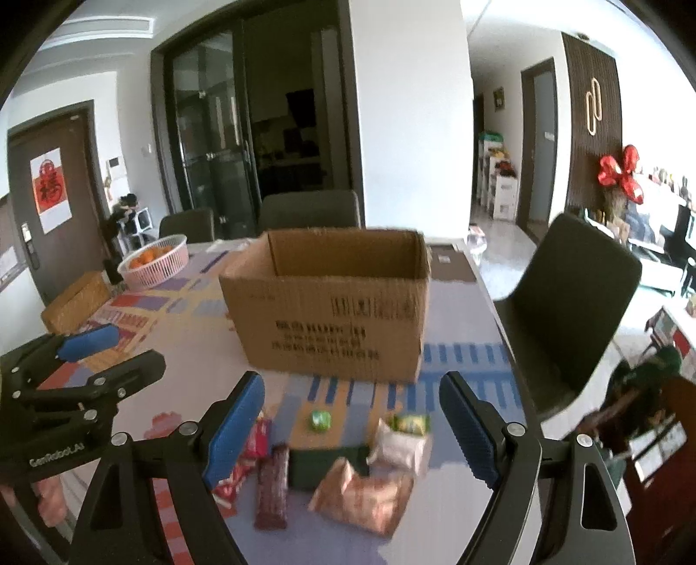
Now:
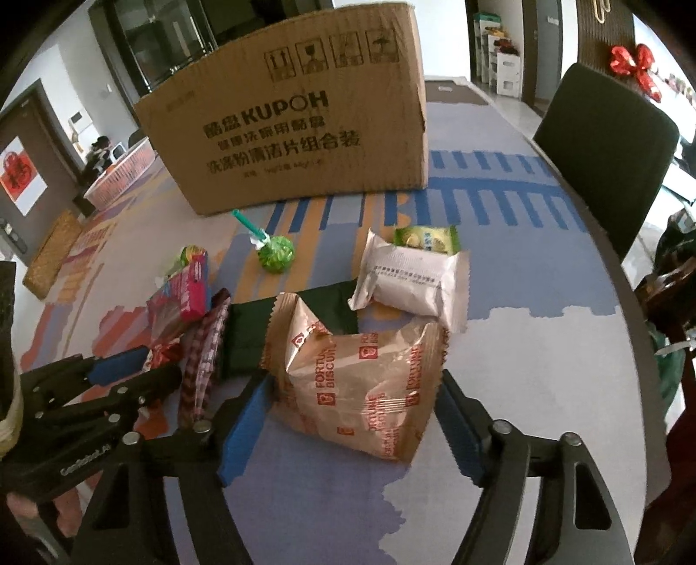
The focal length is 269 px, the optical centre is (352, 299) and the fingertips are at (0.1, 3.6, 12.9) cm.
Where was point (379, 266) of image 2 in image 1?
[384, 445]
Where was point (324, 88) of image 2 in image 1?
[364, 326]
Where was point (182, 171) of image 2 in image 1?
[248, 336]
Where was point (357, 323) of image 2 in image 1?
[369, 470]
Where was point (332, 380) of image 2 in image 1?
[361, 498]
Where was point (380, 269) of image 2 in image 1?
[384, 446]
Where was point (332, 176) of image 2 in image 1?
[357, 371]
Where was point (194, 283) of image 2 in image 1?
[261, 437]
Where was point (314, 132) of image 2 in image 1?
[352, 347]
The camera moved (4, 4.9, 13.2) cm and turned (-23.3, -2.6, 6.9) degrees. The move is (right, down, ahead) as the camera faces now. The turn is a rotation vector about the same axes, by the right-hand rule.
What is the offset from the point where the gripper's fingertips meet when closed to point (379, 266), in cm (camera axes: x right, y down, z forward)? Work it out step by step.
Same point in image 1: (384, 445)
Lens distortion: too large to triangulate
Depth ≈ 13.5 cm
Right of the camera = (x - centre x) * depth / focal length = (379 - 352) * 13.5 / 269 = 1.4 cm
Down from the camera = (y - centre y) * depth / focal length = (266 - 299) * 13.5 / 269 = -1.7 cm
From the fingertips = (right, down, depth) - fingertips = (1.4, -1.7, 13.5) - (0.1, 3.6, 12.9) = (1.3, -5.3, 0.6) cm
Between the fingers? no
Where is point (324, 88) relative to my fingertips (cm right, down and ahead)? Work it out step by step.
Same point in image 1: (364, 326)
Lens distortion: too large to triangulate
Depth ≈ 13.0 cm
Right of the camera ≈ -1.8 cm
Down from the camera ≈ -13.3 cm
From the fingertips = (right, down, depth) - fingertips = (-1.8, -13.3, 13.0) - (0.1, 3.6, 12.9) = (-1.9, -16.9, 0.1) cm
Between the fingers? no
